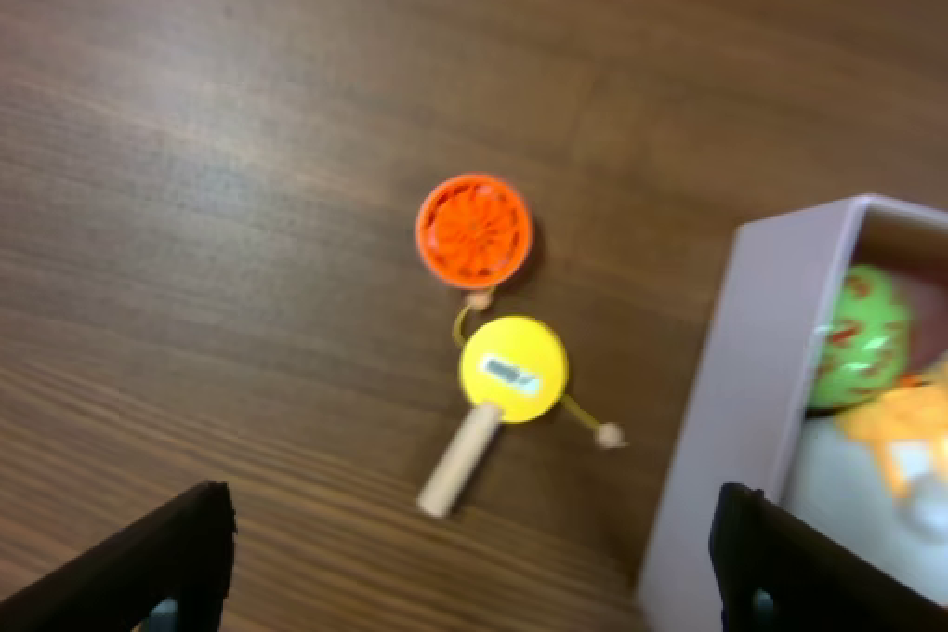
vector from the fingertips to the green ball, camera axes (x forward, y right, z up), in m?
(0.138, 0.153, 0.013)
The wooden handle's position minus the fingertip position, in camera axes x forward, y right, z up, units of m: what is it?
(0.186, -0.001, -0.030)
